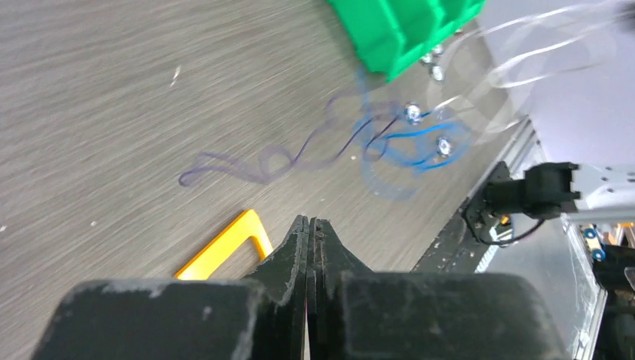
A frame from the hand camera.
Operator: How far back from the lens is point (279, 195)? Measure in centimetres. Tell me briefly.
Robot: Looking through the camera, point (279, 195) is about 38.6 cm away.
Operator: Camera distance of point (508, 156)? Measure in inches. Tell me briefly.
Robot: Seen from the camera, point (508, 156) lies at a depth of 28.4 in.
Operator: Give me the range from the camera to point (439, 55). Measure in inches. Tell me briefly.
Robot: The camera sees point (439, 55) at a depth of 24.5 in.
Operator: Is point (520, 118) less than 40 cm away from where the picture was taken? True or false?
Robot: false
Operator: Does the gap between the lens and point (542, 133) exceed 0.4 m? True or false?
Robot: true
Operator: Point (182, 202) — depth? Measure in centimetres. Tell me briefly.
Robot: The z-distance from the camera to point (182, 202) is 32.3 cm.
